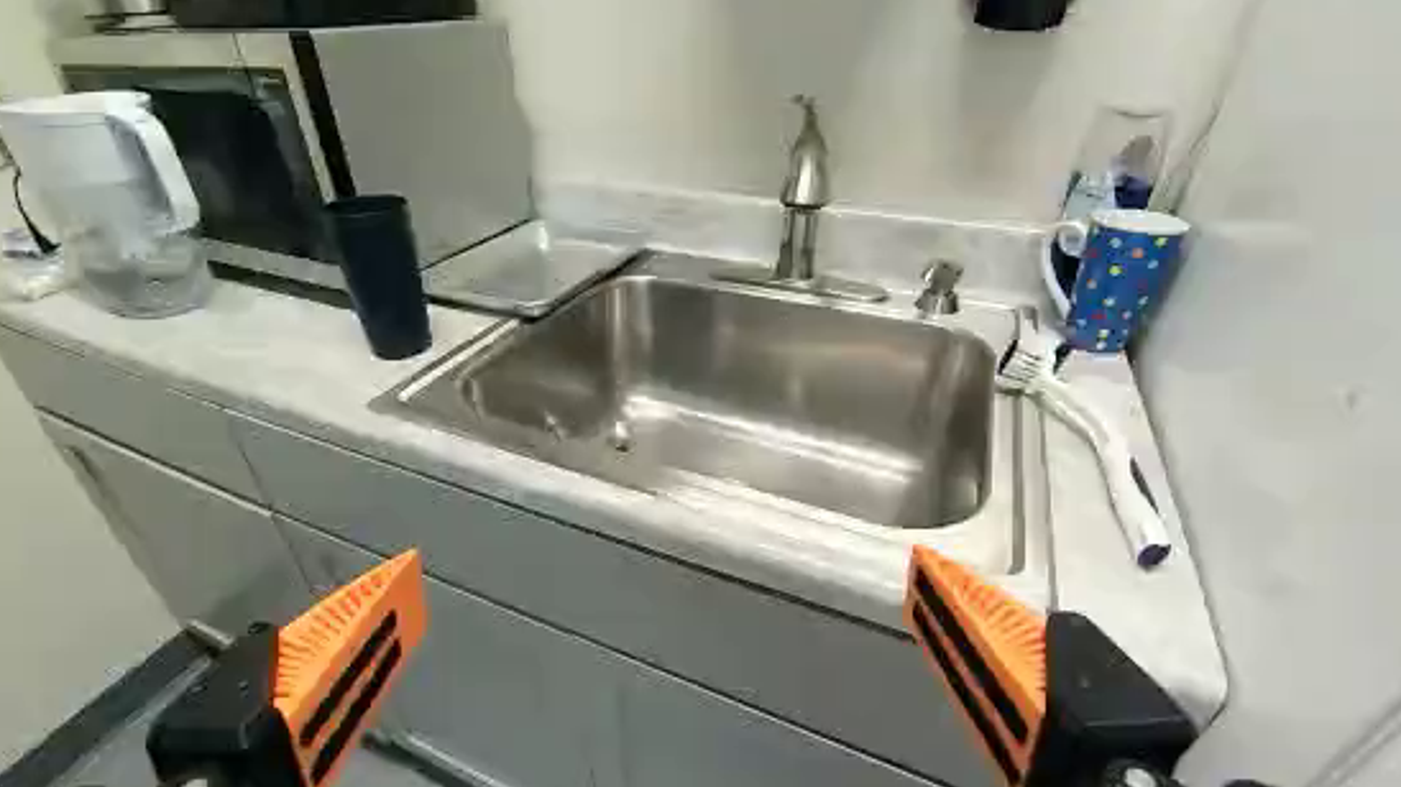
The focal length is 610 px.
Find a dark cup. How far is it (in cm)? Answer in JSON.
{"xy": [382, 274], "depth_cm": 63.0}
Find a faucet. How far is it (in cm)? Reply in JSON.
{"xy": [804, 200], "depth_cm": 77.4}
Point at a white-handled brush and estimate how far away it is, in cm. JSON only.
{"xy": [1108, 461], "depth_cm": 49.8}
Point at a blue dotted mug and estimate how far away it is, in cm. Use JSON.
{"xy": [1131, 274], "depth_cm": 62.0}
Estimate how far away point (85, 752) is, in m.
1.145
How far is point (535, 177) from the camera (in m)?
1.034
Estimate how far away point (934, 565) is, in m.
0.163
